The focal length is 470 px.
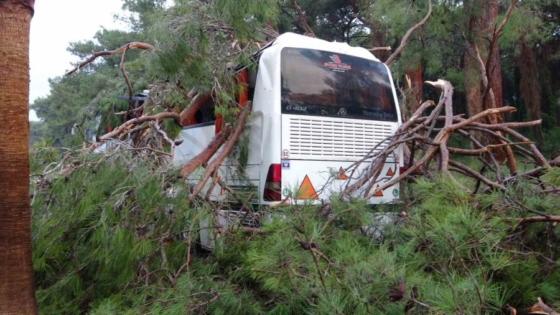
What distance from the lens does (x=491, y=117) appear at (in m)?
6.85

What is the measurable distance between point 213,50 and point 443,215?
11.1 feet

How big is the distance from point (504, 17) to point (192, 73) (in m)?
5.58

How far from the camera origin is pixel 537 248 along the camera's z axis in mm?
3674

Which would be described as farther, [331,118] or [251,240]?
[331,118]

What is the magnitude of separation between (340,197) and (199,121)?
3.09 meters

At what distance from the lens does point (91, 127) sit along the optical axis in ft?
26.0

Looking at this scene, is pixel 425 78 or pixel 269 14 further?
pixel 425 78

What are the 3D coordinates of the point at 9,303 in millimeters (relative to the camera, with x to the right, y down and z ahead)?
(-1799, 969, 3143)

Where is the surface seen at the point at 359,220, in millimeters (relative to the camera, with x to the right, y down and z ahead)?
(691, 550, 4125)

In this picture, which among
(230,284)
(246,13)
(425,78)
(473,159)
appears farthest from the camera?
(425,78)

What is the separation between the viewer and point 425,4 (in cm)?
895

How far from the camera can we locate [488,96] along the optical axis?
767cm

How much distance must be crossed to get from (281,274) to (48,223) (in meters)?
2.00

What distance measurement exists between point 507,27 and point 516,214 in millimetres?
5420

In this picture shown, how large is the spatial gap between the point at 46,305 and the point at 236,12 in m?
3.56

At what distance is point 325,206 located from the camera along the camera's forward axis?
432 cm

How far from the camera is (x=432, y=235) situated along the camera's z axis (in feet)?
10.6

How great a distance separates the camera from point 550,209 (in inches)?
144

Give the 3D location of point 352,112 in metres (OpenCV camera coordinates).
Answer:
(0.88, -0.54, 5.73)

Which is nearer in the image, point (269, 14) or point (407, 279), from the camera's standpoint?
point (407, 279)

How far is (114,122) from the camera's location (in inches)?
314

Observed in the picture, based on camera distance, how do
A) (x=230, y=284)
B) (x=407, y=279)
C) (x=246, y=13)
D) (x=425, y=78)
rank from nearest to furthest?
1. (x=407, y=279)
2. (x=230, y=284)
3. (x=246, y=13)
4. (x=425, y=78)
